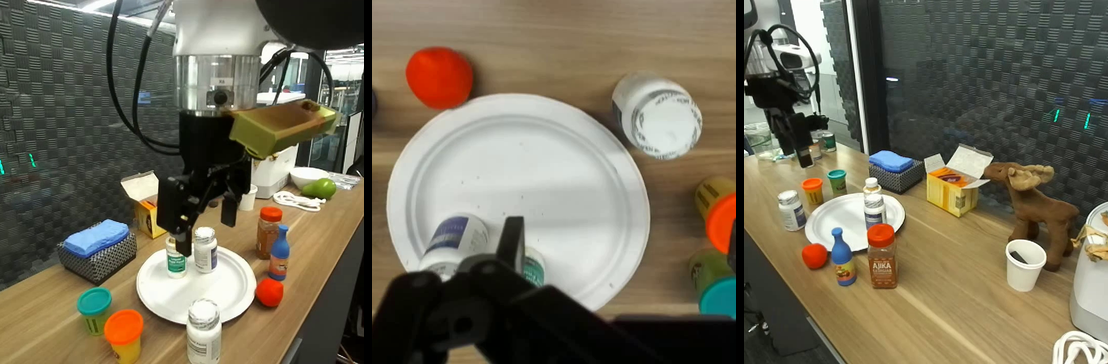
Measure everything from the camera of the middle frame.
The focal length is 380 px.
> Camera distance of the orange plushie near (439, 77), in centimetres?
roughly 25.8 cm
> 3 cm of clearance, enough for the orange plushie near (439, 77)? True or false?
false
